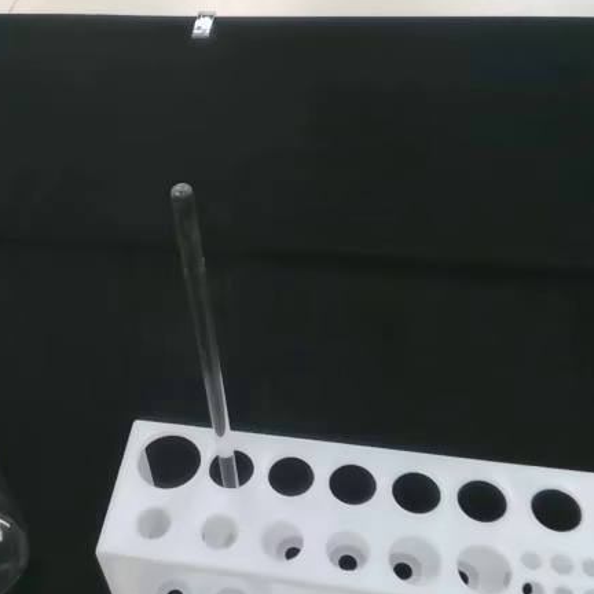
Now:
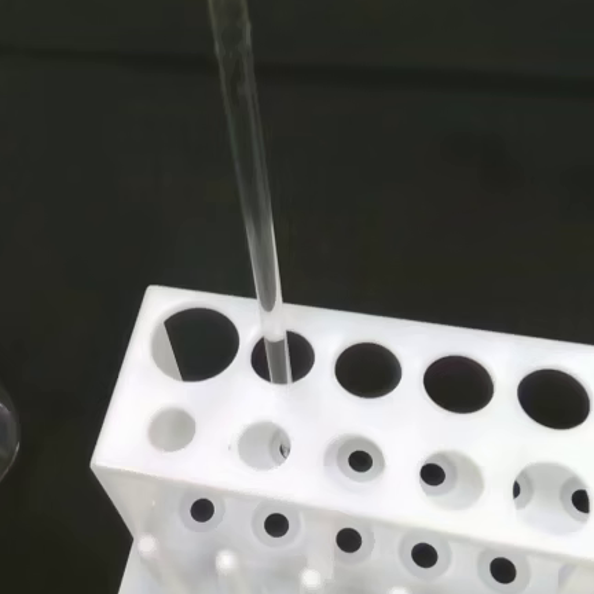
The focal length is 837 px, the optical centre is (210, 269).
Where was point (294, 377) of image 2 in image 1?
[240, 483]
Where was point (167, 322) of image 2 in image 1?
[148, 446]
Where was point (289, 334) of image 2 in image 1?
[236, 453]
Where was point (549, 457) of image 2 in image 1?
[413, 532]
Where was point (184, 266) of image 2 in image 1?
[157, 407]
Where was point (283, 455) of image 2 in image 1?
[233, 539]
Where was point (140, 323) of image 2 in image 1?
[130, 447]
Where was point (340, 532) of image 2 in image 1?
out of view
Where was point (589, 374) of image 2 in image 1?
[439, 475]
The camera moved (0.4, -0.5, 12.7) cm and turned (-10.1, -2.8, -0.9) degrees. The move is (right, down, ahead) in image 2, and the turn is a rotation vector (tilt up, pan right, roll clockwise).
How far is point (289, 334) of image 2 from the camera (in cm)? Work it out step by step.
Match in image 1: (236, 453)
Lens distortion: small
With the camera's turn undone = (236, 453) rotated by (10.1, 2.8, 0.9) degrees = (274, 304)
Parallax in y = 304 - 334 = -30 px
Pixels from centre = 304 - 269 = 35 px
Depth = (focal length · move down - pixels from centre · move ahead) / parallax = (837 · (-0.5) - 35 · 12.7) / (-30) = (-418.5 - 444.5) / (-30) = -863 / (-30) = 28.8 cm
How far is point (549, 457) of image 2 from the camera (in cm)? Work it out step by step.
Match in image 1: (413, 532)
Lens distortion: small
With the camera's turn undone = (413, 532) rotated by (10.1, 2.8, 0.9) degrees = (445, 382)
Parallax in x = 445 - 549 = -104 px
Pixels from centre = 445 - 210 = 235 px
Depth = (focal length · move right - pixels from centre · move ahead) / parallax = (837 · 0.4 - 235 · 12.7) / (-104) = (334.8 - 2984.5) / (-104) = -2649.7 / (-104) = 25.5 cm
